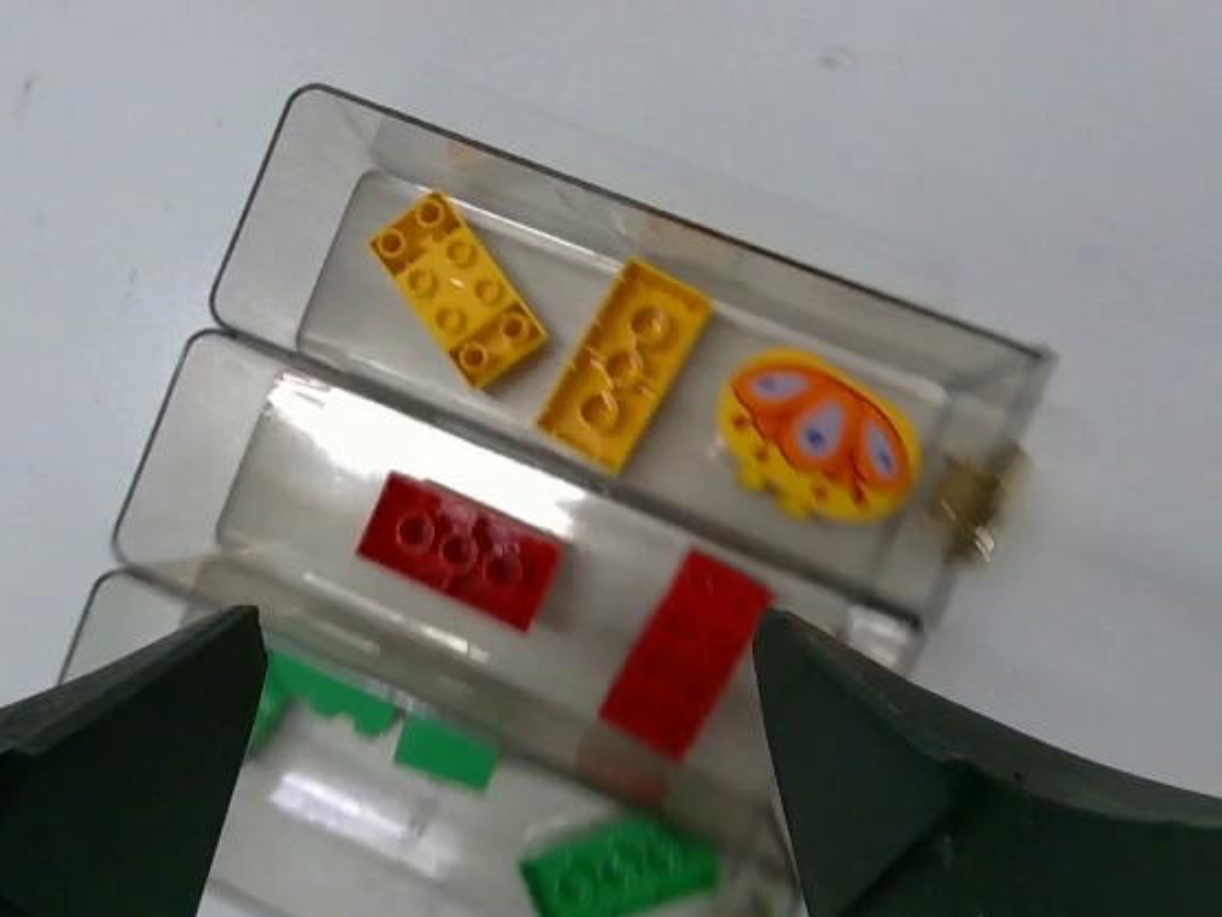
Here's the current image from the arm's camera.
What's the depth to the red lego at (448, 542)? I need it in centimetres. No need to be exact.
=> 28 cm
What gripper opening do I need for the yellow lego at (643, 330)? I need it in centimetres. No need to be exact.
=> 3 cm
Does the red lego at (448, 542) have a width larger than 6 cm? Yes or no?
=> no
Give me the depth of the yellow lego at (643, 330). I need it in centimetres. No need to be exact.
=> 28 cm
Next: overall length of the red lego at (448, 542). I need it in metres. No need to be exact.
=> 0.06 m
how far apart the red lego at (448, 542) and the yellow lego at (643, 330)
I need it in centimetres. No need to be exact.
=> 9 cm
